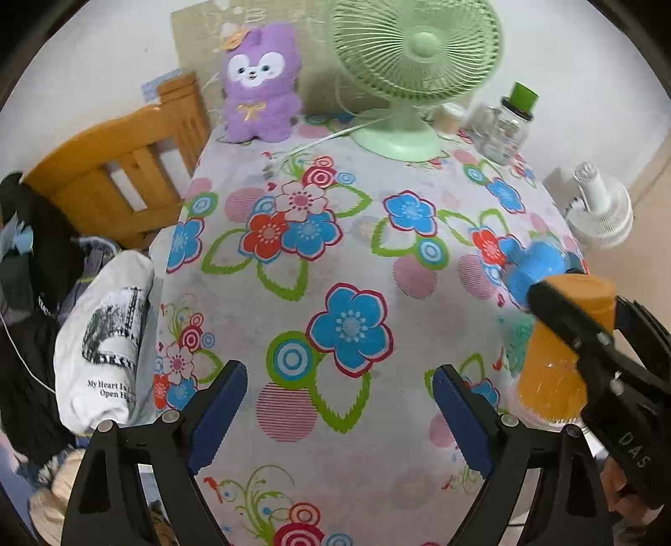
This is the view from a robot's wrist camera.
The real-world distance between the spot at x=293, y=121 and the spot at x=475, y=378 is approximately 20in.
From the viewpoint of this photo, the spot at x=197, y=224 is 12in away.
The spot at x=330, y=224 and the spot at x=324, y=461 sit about 10in from each other.
